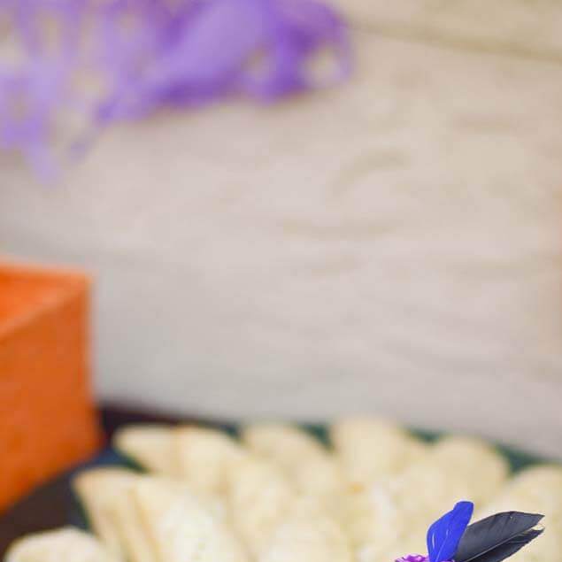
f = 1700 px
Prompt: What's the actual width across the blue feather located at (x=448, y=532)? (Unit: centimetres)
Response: 1.0 centimetres.

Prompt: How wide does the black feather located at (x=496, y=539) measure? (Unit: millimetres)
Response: 15 millimetres.

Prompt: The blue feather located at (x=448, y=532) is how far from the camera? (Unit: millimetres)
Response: 557 millimetres.

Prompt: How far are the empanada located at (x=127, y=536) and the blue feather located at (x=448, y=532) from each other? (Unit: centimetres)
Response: 26.0 centimetres.

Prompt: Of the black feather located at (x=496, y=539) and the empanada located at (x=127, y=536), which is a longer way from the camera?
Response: The empanada.

